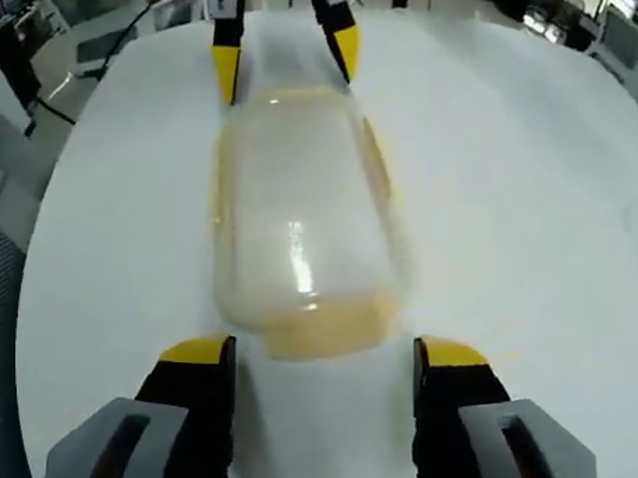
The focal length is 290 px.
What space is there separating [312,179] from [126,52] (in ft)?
1.28

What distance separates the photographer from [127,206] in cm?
18.1

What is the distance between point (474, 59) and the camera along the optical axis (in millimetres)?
301

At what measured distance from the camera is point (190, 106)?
232 millimetres

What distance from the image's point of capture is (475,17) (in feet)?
7.73

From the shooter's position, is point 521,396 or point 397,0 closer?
point 521,396

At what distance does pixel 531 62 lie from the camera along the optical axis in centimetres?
33.1

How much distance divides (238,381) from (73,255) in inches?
5.94

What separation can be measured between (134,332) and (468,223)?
220mm

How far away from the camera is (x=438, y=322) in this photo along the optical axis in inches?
5.94

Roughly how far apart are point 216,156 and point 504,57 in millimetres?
432

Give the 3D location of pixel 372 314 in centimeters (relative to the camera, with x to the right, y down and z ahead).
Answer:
(2.8, 4.0, 15.2)

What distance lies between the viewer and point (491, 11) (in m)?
2.59

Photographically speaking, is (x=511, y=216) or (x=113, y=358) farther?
(x=511, y=216)

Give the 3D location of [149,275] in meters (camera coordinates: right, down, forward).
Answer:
(-0.102, 0.024, 0.159)

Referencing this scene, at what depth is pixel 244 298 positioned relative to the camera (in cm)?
15.4

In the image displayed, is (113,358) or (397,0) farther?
(397,0)

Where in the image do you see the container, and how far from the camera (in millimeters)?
[298, 206], 183 millimeters
